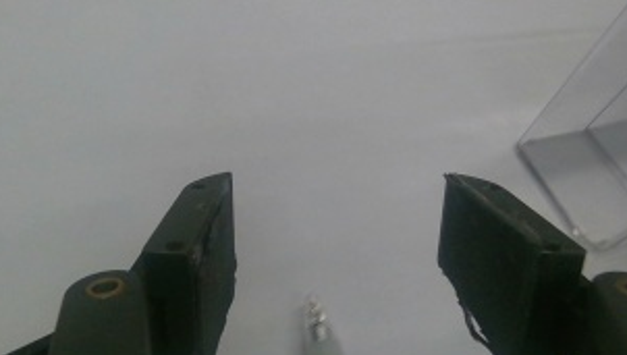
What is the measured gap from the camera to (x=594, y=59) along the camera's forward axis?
171 mm

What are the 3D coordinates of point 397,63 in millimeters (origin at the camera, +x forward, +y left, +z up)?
(233, -42, 57)

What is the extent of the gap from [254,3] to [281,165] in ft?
0.36

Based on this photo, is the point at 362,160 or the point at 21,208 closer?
the point at 21,208

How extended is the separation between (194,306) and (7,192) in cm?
12.5

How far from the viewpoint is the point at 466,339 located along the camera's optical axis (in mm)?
151

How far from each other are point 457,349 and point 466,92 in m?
0.13

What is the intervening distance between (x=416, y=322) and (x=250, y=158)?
0.291 ft

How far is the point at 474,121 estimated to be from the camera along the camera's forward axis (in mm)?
216

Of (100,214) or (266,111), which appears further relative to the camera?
(266,111)

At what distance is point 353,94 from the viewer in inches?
8.44

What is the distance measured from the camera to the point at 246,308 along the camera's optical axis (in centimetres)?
14.5

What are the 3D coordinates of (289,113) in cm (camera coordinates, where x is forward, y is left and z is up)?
(20.1, 1.1, 2.8)

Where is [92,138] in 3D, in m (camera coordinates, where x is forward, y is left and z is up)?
(0.177, 0.088, 0.016)

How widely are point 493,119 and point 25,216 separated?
0.661ft

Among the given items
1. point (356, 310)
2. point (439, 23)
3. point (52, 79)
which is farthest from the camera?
point (439, 23)

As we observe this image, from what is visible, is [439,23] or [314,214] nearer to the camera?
[314,214]

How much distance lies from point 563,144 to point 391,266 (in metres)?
0.11

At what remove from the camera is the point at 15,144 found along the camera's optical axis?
16.9 cm

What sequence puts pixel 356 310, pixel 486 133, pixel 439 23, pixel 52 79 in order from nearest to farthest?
pixel 356 310
pixel 52 79
pixel 486 133
pixel 439 23

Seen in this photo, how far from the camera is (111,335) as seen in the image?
58mm

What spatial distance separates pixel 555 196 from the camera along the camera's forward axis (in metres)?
0.19

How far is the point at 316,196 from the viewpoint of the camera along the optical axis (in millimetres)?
177
